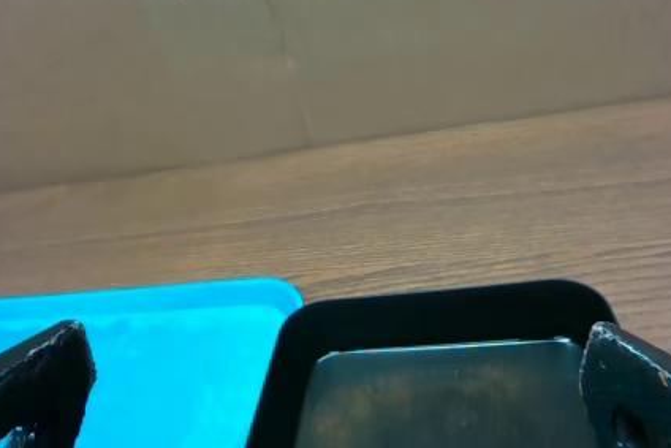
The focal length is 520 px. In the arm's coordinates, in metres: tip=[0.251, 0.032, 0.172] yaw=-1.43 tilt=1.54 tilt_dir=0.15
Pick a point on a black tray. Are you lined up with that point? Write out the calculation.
Black tray: pixel (434, 309)
Going straight down, the gripper lands: below the picture
Error right in the picture ≈ 0.025 m
Error up in the picture ≈ 0.172 m
Picture right, in the arm's axes = (cos(yaw), sin(yaw)) = (cos(-1.43), sin(-1.43)) = (0.140, -0.990)
Picture up, in the arm's axes = (-sin(yaw), cos(yaw)) = (0.990, 0.140)
Move = error right * picture right + error up * picture up = 0.025 * (0.140, -0.990) + 0.172 * (0.990, 0.140) = (0.174, -0.001) m
New position = tip + move = (0.251, 0.032) + (0.174, -0.001) = (0.425, 0.031) m
Distance to move = sqrt(0.174^2 + (-0.001)^2) = 0.174 m
Lined up (within 0.02 m)? 0.174 >= 0.02, so no
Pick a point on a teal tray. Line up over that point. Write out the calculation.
Teal tray: pixel (149, 330)
Going straight down, the gripper lands: below the picture
Error right in the picture ≈ -0.194 m
Error up in the picture ≈ 0.232 m
Picture right, in the arm's axes = (cos(yaw), sin(yaw)) = (cos(-1.43), sin(-1.43)) = (0.140, -0.990)
Picture up, in the arm's axes = (-sin(yaw), cos(yaw)) = (0.990, 0.140)
Move = error right * picture right + error up * picture up = -0.194 * (0.140, -0.990) + 0.232 * (0.990, 0.140) = (0.203, 0.225) m
New position = tip + move = (0.251, 0.032) + (0.203, 0.225) = (0.454, 0.257) m
Distance to move = sqrt(0.203^2 + 0.225^2) = 0.303 m
Lined up to begin with (within 0.02 m)? 0.303 >= 0.02, so no
